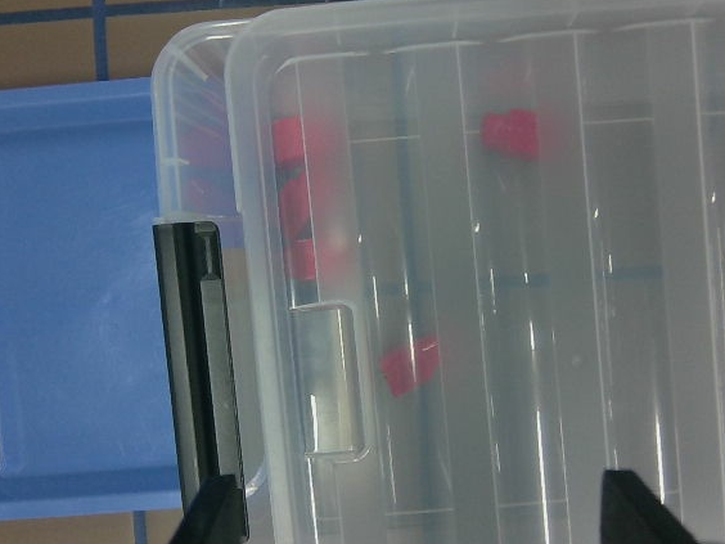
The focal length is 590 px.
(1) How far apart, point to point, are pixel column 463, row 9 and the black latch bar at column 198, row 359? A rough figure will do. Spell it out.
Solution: Two hundred twelve millimetres.
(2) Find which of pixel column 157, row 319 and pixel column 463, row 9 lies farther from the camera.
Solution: Pixel column 157, row 319.
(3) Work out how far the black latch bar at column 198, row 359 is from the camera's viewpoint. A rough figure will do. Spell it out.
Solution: Three hundred millimetres.
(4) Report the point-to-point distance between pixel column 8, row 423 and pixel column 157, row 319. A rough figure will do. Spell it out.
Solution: One hundred fifty-two millimetres.
